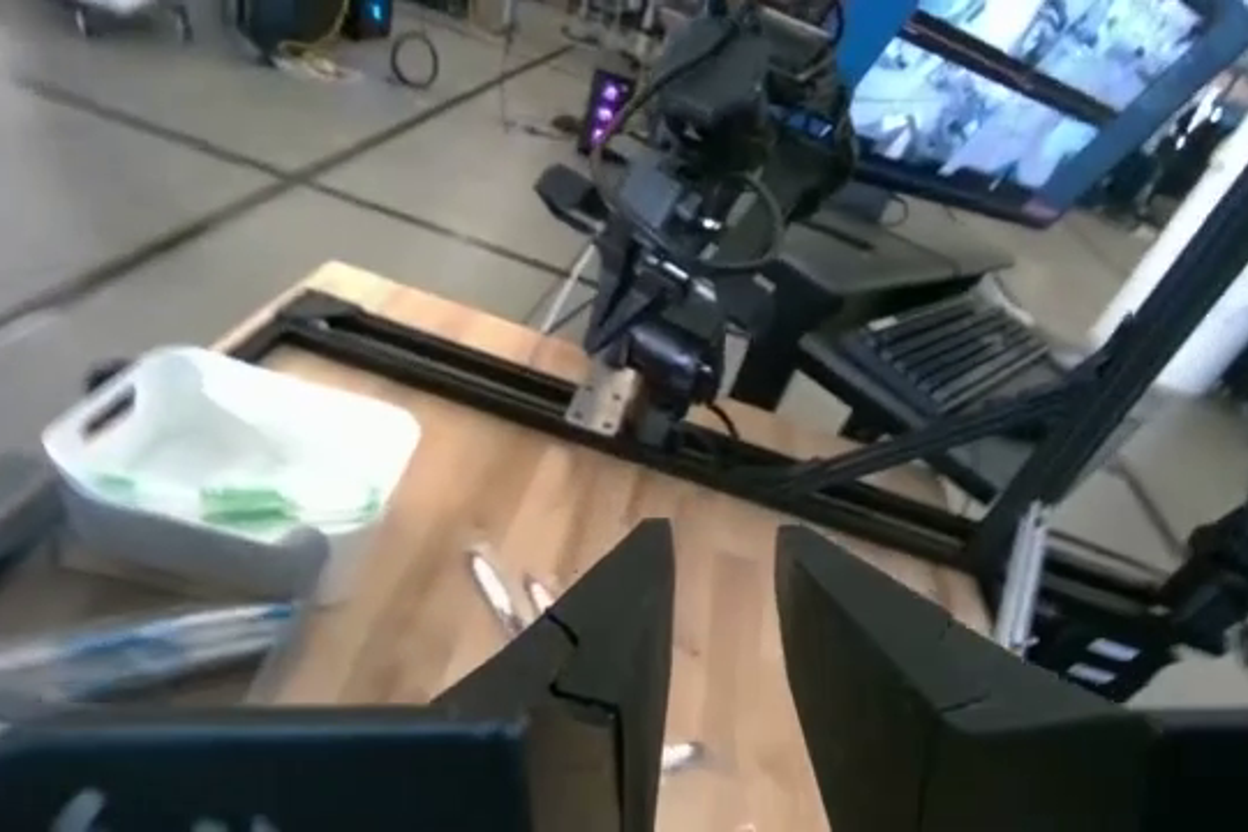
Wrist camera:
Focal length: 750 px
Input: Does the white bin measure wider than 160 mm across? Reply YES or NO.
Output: YES
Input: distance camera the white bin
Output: 567 mm
